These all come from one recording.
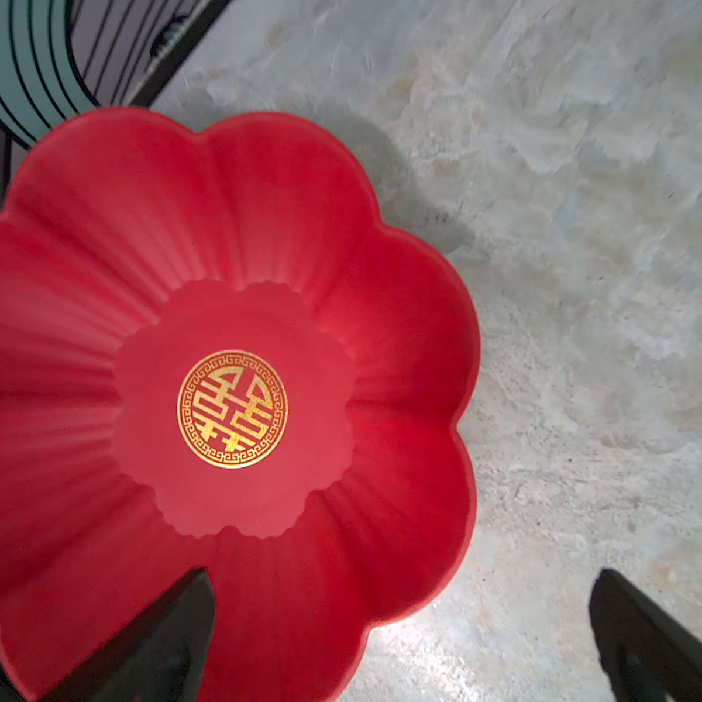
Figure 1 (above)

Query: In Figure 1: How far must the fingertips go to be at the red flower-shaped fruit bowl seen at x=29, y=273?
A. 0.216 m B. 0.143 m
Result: A
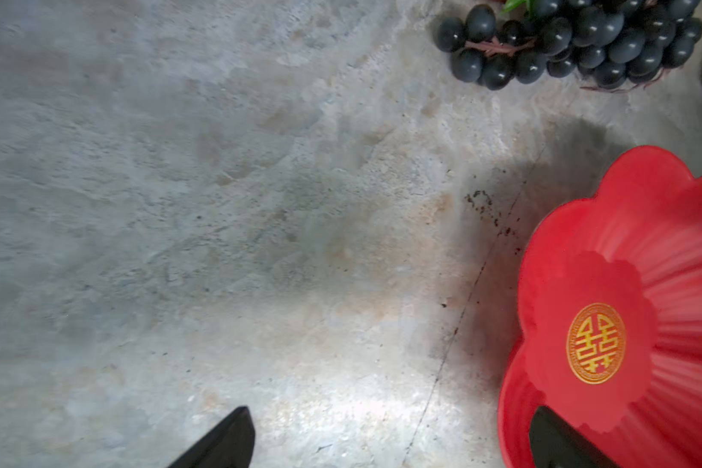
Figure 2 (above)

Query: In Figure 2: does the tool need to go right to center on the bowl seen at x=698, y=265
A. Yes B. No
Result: A
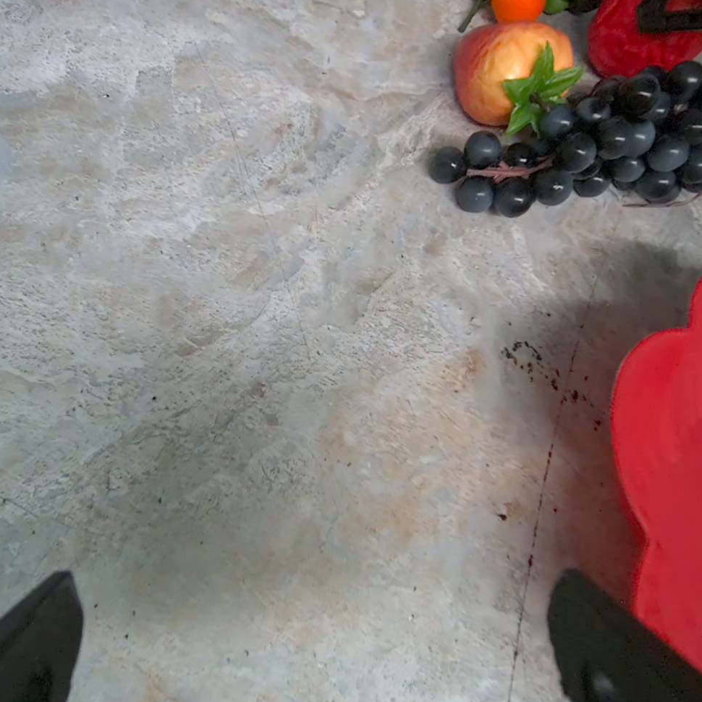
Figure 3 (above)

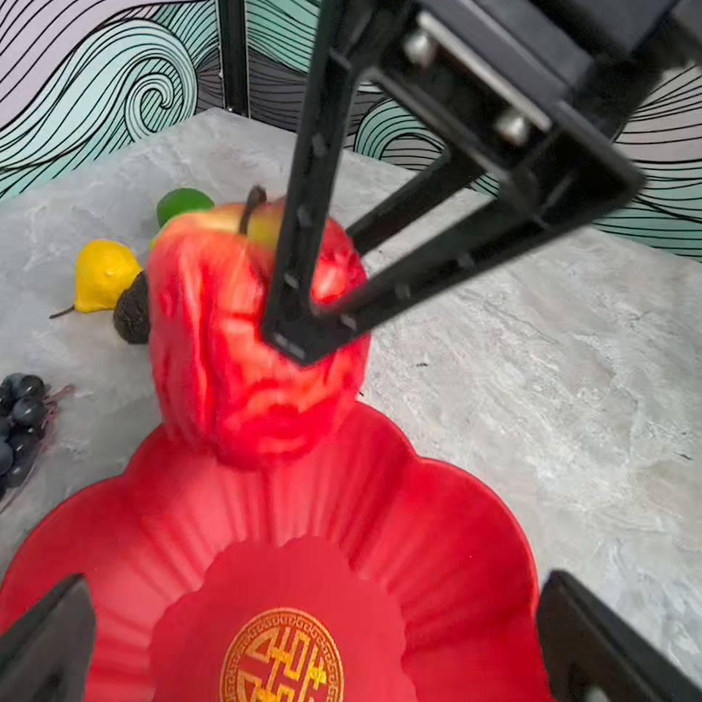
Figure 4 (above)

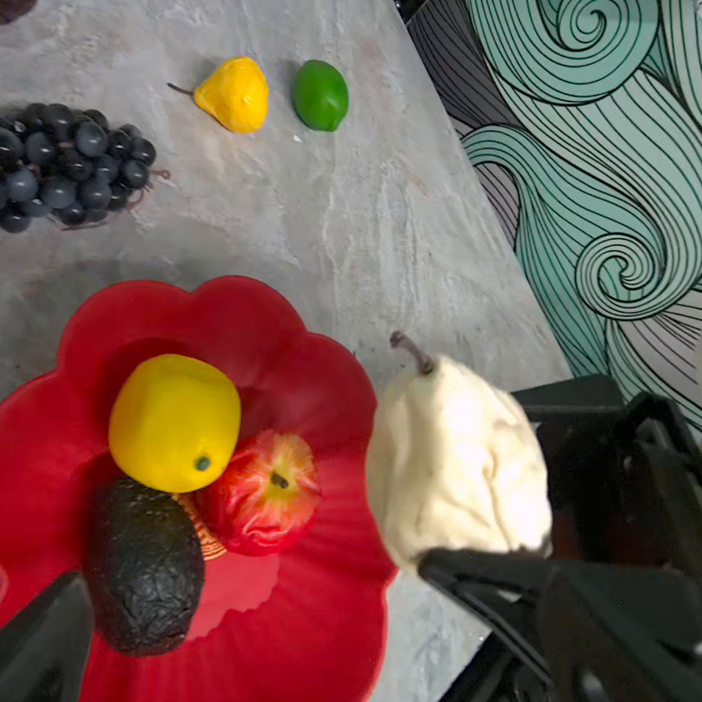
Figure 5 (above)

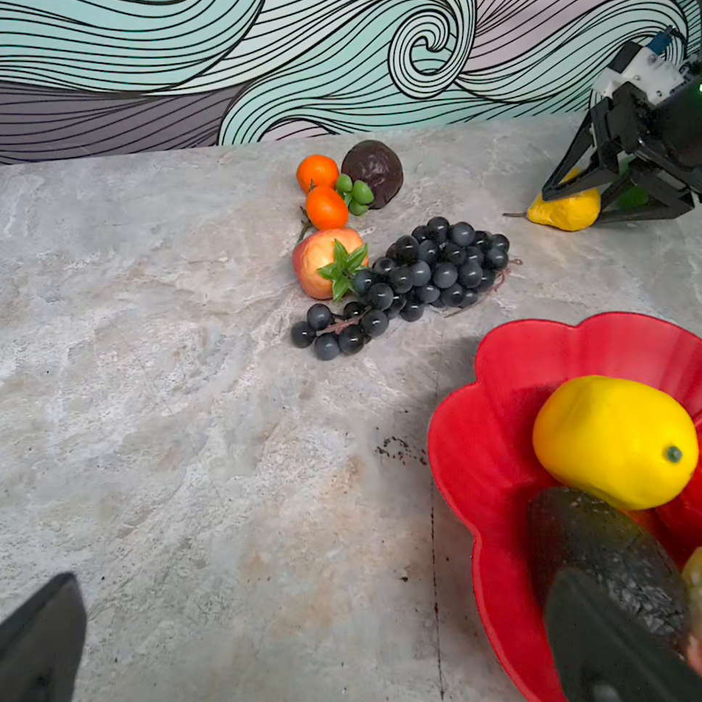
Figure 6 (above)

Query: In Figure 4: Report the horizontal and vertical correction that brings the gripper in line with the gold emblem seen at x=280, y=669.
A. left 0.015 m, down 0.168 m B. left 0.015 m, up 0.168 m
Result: A
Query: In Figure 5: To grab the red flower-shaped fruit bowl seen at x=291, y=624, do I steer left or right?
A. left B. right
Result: A
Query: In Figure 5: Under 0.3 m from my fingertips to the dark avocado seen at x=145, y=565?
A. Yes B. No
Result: A
